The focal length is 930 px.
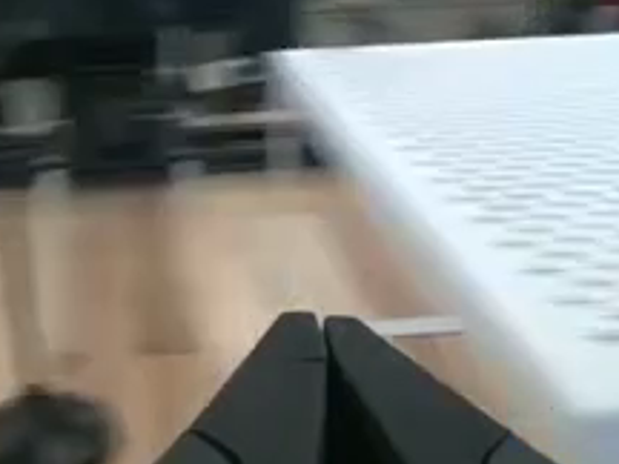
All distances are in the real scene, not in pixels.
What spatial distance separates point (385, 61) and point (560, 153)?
0.482ft

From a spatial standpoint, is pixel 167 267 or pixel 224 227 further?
pixel 224 227

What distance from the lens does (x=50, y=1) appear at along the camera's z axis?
561mm

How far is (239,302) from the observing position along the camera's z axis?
54.0 cm

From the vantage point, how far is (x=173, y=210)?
67.8 cm

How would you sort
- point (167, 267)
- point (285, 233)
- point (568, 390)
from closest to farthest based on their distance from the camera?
point (568, 390) → point (167, 267) → point (285, 233)

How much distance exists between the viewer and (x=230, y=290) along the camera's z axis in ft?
1.82

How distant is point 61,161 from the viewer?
0.71 metres

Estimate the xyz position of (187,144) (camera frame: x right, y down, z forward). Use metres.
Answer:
(-0.102, -0.073, 0.762)

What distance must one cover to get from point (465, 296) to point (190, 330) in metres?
0.32

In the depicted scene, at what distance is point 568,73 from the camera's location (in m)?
0.40

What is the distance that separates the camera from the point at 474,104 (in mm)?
355

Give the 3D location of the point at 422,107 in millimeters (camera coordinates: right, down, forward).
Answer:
(41, -47, 351)

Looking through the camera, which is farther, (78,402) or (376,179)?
(78,402)

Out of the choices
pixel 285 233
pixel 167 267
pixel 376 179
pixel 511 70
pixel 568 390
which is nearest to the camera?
pixel 568 390

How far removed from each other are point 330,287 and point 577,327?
14.72 inches

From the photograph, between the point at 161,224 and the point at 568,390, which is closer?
the point at 568,390

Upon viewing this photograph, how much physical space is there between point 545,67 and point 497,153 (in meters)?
0.13

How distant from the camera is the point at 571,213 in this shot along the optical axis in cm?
24.9

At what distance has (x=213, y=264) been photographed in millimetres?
591

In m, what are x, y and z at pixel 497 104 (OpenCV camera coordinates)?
(0.069, -0.048, 0.355)

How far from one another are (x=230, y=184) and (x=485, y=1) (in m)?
4.12

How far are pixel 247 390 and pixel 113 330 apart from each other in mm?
439
